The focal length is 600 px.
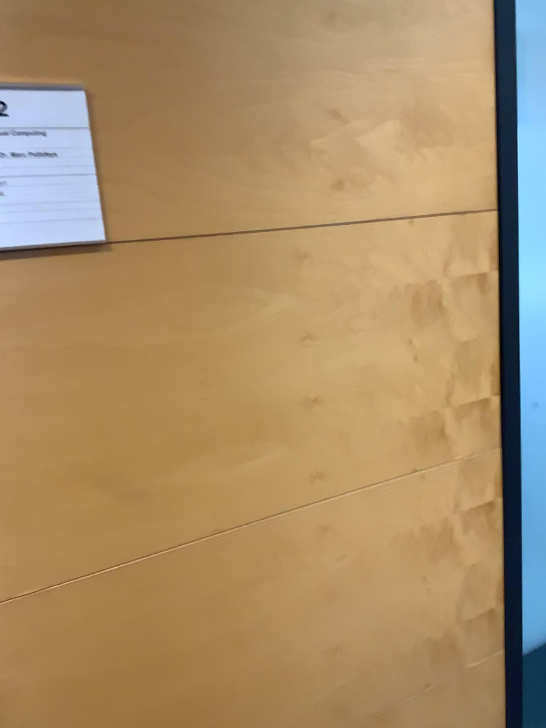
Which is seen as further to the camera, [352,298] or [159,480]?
[352,298]

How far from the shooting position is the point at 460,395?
49.2 inches

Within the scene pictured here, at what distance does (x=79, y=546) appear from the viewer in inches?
36.7

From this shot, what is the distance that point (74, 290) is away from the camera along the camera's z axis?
0.88m

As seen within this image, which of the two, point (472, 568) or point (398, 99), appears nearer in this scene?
point (398, 99)

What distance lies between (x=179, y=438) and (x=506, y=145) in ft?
2.81

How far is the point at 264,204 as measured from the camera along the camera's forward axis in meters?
1.00

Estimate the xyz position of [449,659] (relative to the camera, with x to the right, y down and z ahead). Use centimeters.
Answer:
(39, 67, 134)

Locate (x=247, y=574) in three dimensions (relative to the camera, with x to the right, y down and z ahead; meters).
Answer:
(-0.04, 0.39, 1.07)

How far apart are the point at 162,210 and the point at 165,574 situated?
0.59 meters

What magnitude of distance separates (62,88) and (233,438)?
588 millimetres

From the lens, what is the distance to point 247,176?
3.20 ft

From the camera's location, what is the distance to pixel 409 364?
118cm

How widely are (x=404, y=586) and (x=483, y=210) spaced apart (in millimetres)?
781

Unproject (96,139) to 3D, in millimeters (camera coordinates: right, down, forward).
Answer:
(-249, -308, 860)

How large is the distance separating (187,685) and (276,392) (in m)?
0.53

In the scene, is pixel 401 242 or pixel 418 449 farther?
pixel 418 449

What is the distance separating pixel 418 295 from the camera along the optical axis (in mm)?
1164

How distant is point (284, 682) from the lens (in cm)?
114

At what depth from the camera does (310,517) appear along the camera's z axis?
1.12 metres

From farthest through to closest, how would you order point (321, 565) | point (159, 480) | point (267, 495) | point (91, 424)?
1. point (321, 565)
2. point (267, 495)
3. point (159, 480)
4. point (91, 424)

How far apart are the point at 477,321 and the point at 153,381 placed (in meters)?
0.69

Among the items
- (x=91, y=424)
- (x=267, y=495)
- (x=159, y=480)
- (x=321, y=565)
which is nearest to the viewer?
(x=91, y=424)
